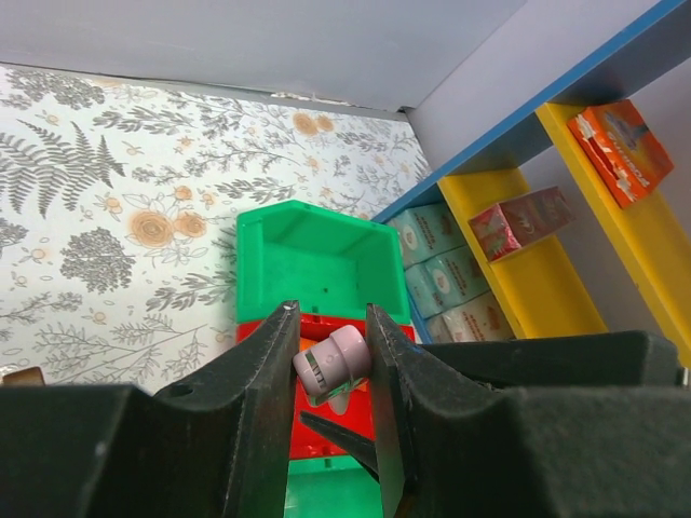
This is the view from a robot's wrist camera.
Pixel (560, 467) has a depth from the camera of 3.0 cm.
In this photo, of pixel (496, 194) and pixel (459, 46), the one closer to the camera is pixel (496, 194).
Comparing pixel (369, 362) with pixel (161, 55), the nearer to the camera is pixel (369, 362).
